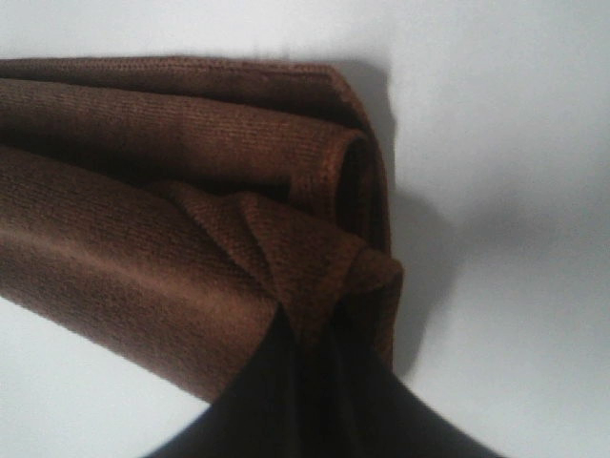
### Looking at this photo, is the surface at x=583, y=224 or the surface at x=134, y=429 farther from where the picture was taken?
The surface at x=134, y=429 is farther.

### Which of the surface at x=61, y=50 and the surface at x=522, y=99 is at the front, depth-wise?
Should be the surface at x=522, y=99.

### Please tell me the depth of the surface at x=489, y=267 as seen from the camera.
Depth: 5.3 inches.

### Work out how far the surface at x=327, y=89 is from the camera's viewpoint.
Around 5.2 inches.

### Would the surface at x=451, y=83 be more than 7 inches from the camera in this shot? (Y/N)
N.

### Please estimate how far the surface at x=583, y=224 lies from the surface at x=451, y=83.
About 1.9 inches.

